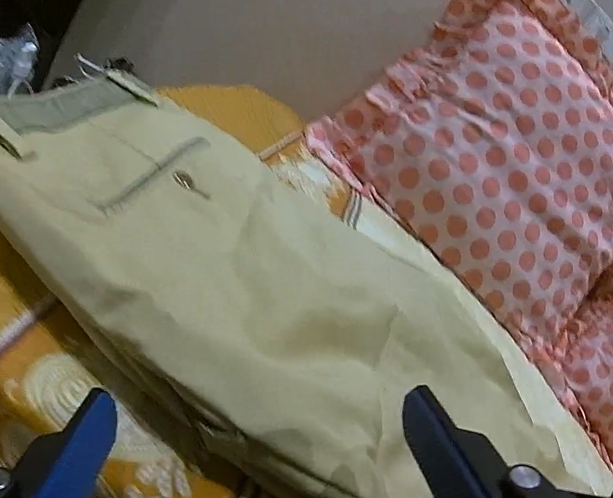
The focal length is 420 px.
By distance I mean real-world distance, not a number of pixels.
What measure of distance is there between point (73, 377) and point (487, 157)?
1.743ft

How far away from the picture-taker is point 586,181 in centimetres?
51.3

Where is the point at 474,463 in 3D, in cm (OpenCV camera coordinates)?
(3.6, 4.3, 7.3)

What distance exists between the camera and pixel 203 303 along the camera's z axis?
15.5 centimetres

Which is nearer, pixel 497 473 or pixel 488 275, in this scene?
pixel 497 473

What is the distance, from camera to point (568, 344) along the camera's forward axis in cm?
60.5

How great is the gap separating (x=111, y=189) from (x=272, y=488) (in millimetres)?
144

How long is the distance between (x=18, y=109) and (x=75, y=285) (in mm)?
126

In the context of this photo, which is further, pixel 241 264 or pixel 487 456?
pixel 241 264

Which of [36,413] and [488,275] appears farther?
[488,275]

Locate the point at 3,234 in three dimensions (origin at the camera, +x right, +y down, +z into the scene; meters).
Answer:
(-0.118, -0.009, 0.133)

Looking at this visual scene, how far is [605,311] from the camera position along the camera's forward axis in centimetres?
59.3

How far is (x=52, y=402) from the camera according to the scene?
0.104m

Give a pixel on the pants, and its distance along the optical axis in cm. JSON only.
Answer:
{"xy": [236, 277], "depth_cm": 18.6}

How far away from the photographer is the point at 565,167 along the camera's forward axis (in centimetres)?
51.0

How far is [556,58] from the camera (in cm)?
49.0

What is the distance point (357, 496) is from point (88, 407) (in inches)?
3.60

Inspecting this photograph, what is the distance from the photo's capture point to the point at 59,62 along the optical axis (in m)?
0.635
